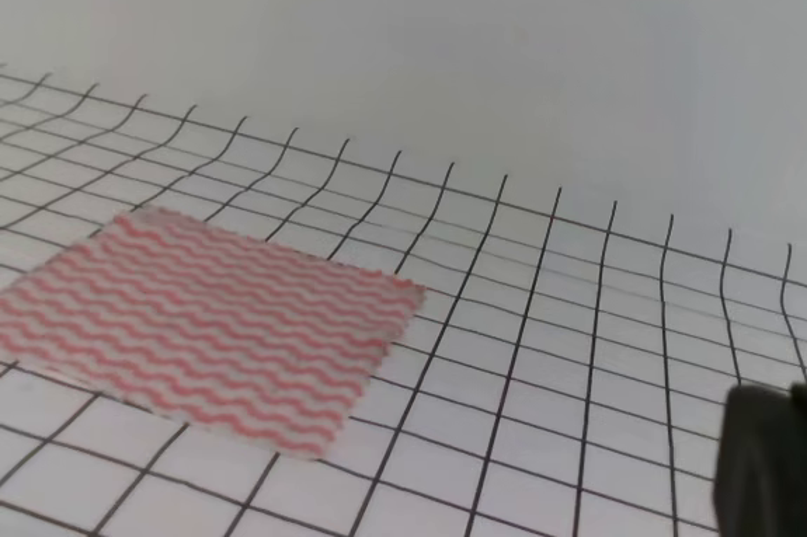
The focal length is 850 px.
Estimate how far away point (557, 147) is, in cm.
74.7
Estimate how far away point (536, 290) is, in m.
0.619
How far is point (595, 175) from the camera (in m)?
0.752
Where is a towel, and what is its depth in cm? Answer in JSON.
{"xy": [198, 328], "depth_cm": 50.7}
